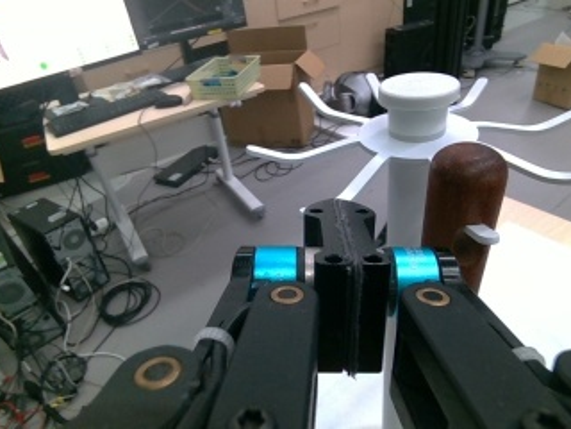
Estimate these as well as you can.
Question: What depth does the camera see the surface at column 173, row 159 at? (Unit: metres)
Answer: 2.506

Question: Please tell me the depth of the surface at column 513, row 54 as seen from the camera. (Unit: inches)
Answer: 130.4

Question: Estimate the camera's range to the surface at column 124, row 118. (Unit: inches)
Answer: 55.5

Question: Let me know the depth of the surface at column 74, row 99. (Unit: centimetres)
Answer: 156.7

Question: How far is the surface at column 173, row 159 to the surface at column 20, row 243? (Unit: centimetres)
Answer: 98.7

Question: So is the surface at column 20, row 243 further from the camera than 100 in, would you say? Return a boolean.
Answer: False

